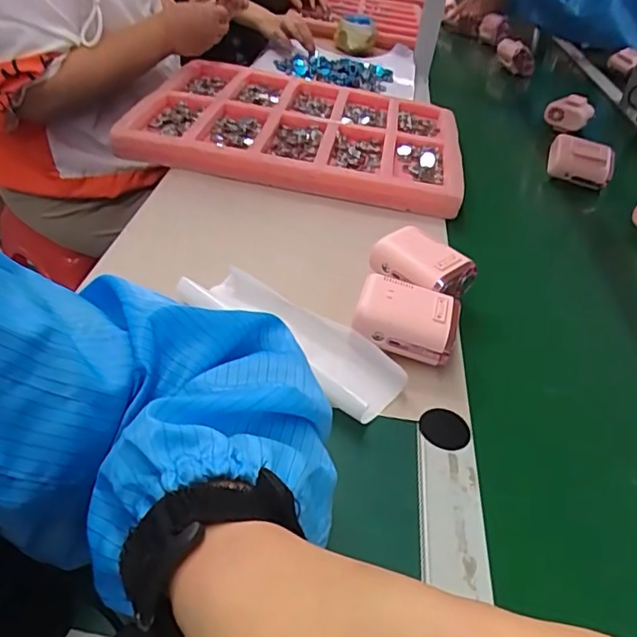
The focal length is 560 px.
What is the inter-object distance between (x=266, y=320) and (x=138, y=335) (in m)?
0.10

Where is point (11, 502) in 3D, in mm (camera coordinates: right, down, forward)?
(-121, 73, 222)

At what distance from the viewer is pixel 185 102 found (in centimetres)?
84.4

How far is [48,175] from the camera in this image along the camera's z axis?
3.190 feet

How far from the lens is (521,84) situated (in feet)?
5.08

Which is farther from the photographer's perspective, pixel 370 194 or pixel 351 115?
pixel 351 115

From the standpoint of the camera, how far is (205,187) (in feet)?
2.33

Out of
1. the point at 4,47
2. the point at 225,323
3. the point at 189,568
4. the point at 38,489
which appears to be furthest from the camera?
the point at 4,47

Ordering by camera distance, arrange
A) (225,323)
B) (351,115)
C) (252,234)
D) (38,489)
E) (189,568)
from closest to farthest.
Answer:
(189,568) → (38,489) → (225,323) → (252,234) → (351,115)

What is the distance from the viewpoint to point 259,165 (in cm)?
69.7

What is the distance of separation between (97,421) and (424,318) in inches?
11.10

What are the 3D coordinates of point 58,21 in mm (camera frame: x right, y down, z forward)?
(-370, -423, 804)

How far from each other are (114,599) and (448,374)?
320mm

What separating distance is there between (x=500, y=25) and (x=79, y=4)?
4.652 ft

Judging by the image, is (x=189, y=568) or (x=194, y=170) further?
(x=194, y=170)

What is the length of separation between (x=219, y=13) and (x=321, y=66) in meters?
0.25

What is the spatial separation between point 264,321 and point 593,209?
28.35 inches

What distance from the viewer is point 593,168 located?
84.3 cm

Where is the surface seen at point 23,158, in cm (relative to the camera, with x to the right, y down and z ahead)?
(-50.4, -27.4, 96.4)

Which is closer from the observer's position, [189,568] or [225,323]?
[189,568]

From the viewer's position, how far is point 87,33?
85.2cm

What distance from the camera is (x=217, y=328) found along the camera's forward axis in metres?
0.31

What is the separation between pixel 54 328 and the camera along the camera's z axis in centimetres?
25.1
